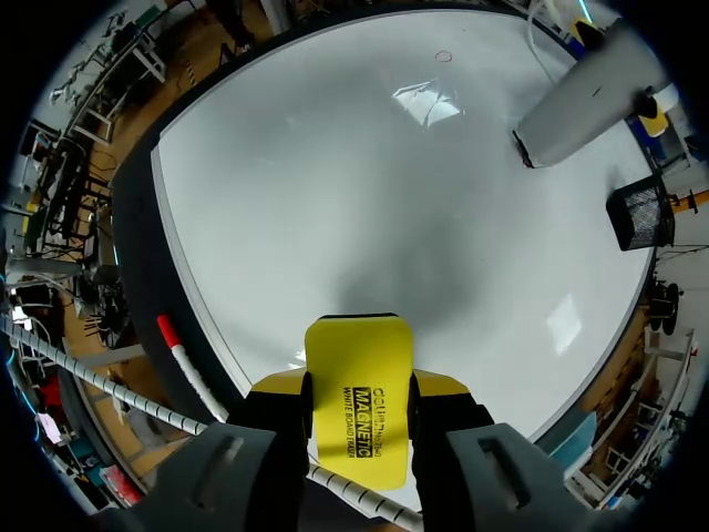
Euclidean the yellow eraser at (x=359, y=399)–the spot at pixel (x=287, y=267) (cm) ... 11.6
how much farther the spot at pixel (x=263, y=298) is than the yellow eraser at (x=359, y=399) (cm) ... 8.0
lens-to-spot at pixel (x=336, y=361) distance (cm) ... 9.8
